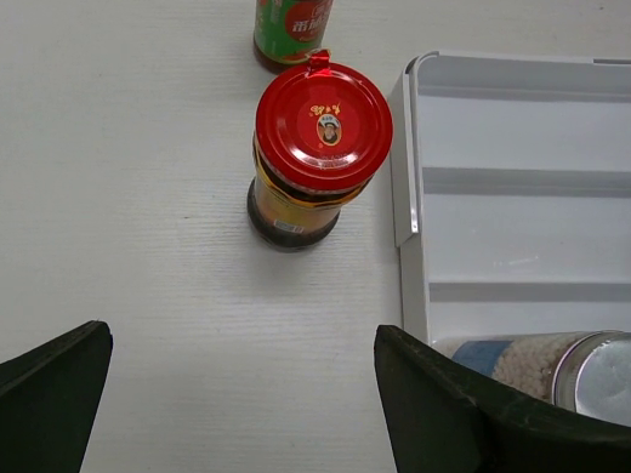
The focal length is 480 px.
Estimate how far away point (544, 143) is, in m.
0.368
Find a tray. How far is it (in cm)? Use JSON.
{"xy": [523, 155], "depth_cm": 36.6}
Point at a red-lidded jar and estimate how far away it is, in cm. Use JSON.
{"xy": [323, 121], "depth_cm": 22.2}
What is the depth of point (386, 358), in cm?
13.6
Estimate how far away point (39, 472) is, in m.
0.105
